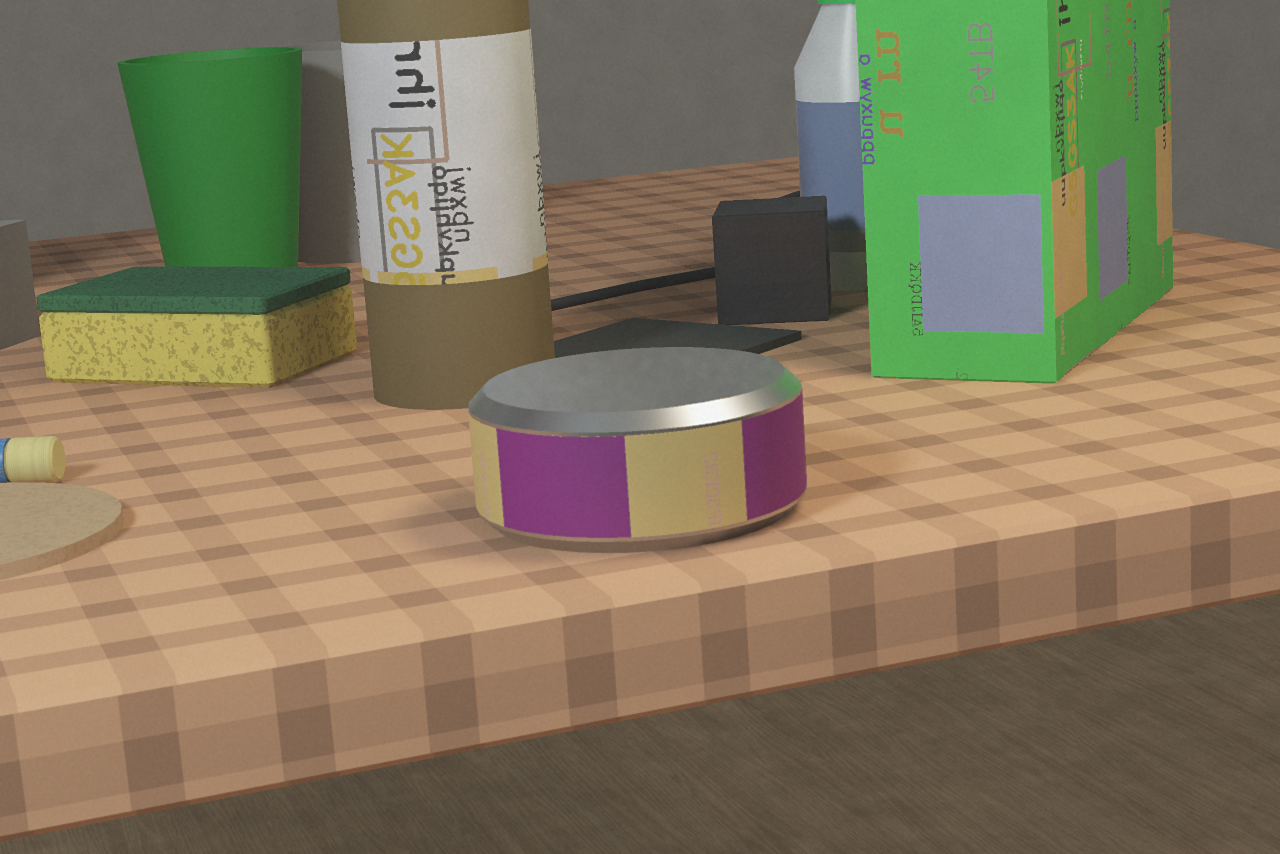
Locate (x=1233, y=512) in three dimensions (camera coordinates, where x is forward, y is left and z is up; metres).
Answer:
(0.580, -0.149, -0.021)

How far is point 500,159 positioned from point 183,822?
1.756m

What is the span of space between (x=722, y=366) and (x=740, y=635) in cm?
8.7

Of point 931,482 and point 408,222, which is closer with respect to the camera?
point 931,482

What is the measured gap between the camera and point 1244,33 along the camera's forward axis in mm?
4465

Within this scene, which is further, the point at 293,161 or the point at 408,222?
the point at 293,161

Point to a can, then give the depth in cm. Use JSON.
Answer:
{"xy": [638, 449], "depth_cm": 54.9}

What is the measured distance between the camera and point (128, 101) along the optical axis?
3.171 ft

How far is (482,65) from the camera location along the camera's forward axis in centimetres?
71.0

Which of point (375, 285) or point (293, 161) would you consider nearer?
point (375, 285)

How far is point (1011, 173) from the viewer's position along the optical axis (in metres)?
0.699

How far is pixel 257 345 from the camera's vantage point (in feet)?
2.549

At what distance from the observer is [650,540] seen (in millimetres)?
555

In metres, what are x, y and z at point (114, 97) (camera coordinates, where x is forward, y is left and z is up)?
(4.192, 0.951, 0.597)

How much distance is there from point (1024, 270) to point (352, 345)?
0.829 feet

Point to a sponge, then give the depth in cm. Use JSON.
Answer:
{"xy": [198, 326], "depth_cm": 78.4}

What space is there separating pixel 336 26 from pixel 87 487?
12.059 ft

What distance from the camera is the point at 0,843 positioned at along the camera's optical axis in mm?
2331

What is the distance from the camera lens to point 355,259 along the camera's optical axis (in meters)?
1.045
